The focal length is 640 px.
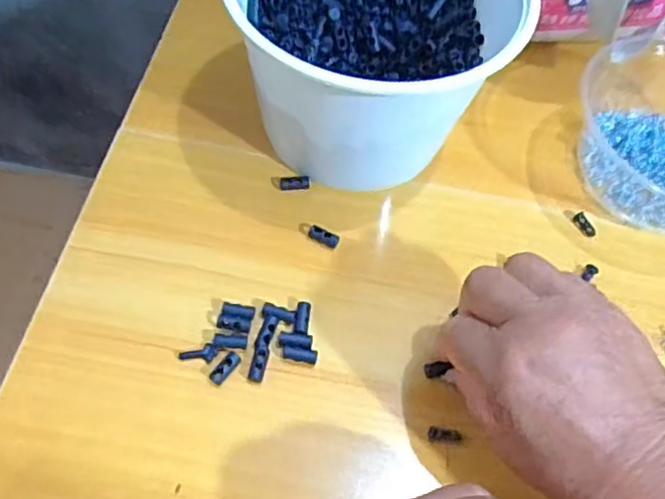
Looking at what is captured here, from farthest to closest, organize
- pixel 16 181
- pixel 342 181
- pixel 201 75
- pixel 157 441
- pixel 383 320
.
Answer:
1. pixel 16 181
2. pixel 201 75
3. pixel 342 181
4. pixel 383 320
5. pixel 157 441

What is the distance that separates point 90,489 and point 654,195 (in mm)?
368

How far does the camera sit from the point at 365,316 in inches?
14.27

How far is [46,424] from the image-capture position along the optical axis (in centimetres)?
31.2

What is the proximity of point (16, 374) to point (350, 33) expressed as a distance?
271 millimetres

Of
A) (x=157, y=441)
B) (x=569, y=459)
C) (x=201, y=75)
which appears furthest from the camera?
(x=201, y=75)

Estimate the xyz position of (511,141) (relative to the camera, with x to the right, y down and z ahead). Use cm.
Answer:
(12.1, -7.3, 43.7)

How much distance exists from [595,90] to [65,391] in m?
0.410

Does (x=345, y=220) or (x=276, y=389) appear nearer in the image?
(x=276, y=389)

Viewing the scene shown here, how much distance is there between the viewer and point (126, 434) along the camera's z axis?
0.314 meters

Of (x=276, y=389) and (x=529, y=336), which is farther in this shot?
(x=276, y=389)

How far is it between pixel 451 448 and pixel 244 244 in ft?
0.525

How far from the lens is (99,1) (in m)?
0.744

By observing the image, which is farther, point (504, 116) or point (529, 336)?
point (504, 116)

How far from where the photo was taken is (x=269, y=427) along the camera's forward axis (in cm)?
32.1

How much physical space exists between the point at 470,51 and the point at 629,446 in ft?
0.803

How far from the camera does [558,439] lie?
257mm

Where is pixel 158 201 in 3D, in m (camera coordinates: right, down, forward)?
(-0.106, -0.029, 0.386)

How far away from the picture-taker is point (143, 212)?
1.247 feet

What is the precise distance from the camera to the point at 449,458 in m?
0.325

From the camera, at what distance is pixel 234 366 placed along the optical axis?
0.337 meters

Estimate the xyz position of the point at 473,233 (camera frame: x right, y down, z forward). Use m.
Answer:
(0.087, -0.010, 0.398)

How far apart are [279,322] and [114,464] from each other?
0.109 metres
